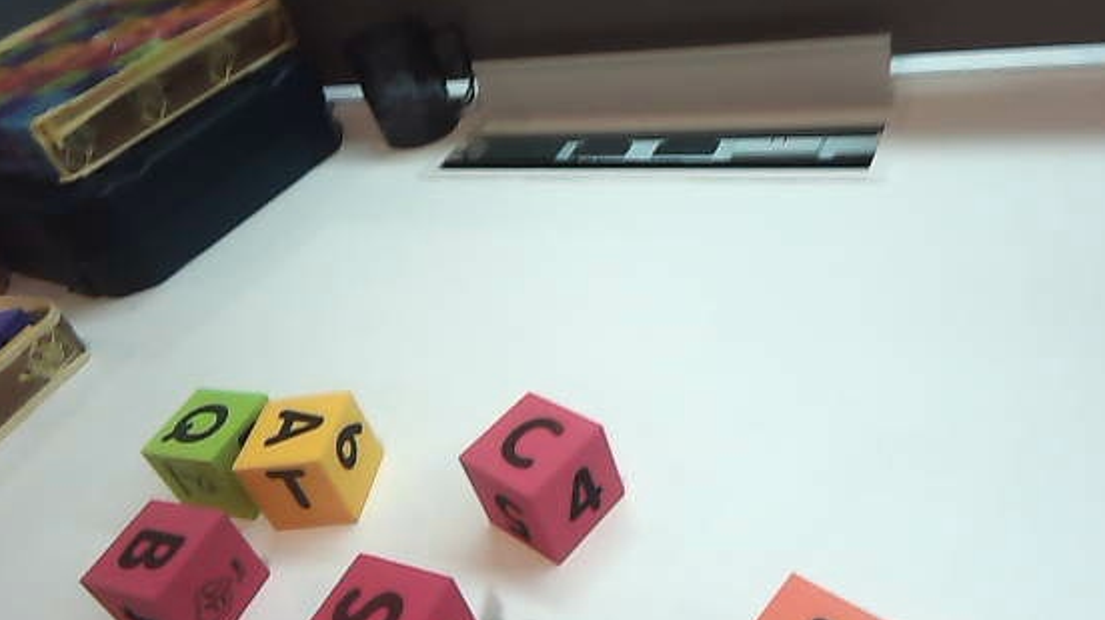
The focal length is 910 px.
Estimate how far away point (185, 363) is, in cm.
65.0
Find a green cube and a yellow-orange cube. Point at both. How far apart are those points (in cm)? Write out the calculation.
Green cube: at (195, 451), depth ≈ 48.5 cm
Yellow-orange cube: at (311, 459), depth ≈ 45.7 cm
Offset across the image ≈ 7.0 cm
Depth offset = 48.5 − 45.7 = 2.8 cm
Straight-line distance = √(offset across the image² + depth offset²) = √(7.0² + 2.8²) = 7.5 cm
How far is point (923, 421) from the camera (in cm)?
44.5
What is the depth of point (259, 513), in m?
0.507
